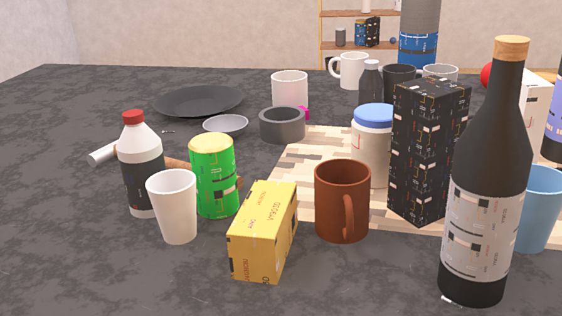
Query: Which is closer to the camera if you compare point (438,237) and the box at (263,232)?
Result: box at (263,232)
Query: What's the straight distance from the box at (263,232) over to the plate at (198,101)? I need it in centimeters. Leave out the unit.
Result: 67.9
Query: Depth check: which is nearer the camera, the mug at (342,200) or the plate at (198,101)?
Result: mug
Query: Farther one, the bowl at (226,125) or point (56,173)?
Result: bowl at (226,125)
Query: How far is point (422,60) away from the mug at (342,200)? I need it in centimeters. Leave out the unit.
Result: 60.1
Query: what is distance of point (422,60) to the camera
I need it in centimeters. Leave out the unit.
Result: 110.8
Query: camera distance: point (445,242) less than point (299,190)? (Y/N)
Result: Y
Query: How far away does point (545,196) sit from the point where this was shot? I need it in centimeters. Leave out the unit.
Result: 57.9
